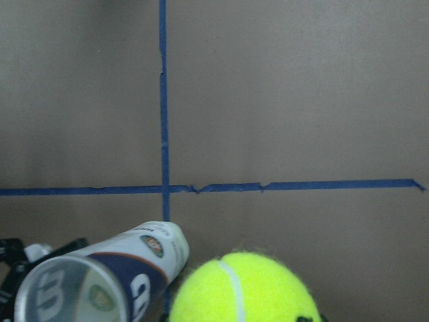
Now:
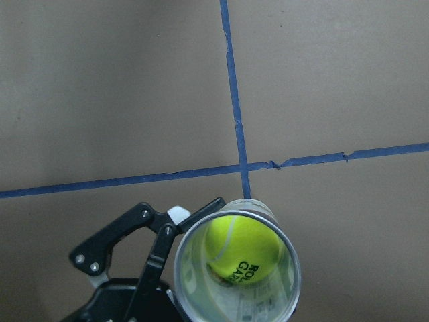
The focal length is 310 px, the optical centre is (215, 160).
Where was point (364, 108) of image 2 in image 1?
[284, 141]
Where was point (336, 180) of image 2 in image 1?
[250, 209]
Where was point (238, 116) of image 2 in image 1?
[165, 138]
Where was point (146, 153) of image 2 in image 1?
[76, 166]
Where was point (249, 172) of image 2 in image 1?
[170, 194]
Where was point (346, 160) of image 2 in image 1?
[262, 191]
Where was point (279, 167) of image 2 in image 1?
[198, 191]
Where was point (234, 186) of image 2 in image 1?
[154, 206]
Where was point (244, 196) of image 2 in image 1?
[163, 217]
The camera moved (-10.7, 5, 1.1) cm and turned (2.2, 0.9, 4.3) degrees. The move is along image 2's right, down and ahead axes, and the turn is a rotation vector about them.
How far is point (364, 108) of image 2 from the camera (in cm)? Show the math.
In image 1: (284, 141)
Lens distortion: small
Corrected for the turn = (284, 141) rotated by (-2.2, -0.9, -4.3) degrees = (278, 148)
Parallax in x = 278 - 364 = -86 px
Pixels from centre = 278 - 215 = 63 px
Depth = (focal length * move right - pixels from centre * move ahead) / parallax = (310 * (-10.7) - 63 * 1.1) / (-86) = (-3317 - 69.3) / (-86) = -3386.3 / (-86) = 39.4 cm
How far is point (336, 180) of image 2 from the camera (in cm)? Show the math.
In image 1: (250, 209)
Lens distortion: small
Corrected for the turn = (250, 209) rotated by (-2.2, -0.9, -4.3) degrees = (249, 219)
Parallax in x = 249 - 336 = -87 px
Pixels from centre = 249 - 215 = 34 px
Depth = (focal length * move right - pixels from centre * move ahead) / parallax = (310 * (-10.7) - 34 * 1.1) / (-87) = (-3317 - 37.4) / (-87) = -3354.4 / (-87) = 38.6 cm
